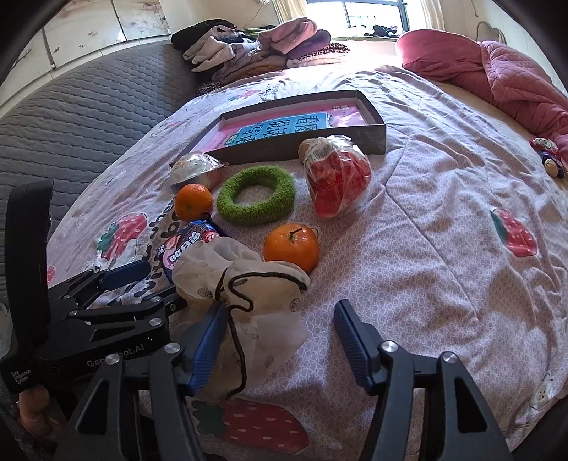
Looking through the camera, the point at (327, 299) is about 0.129 metres away.
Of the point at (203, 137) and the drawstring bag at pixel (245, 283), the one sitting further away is the point at (203, 137).
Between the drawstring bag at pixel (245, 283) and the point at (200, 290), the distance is 0.027 metres.
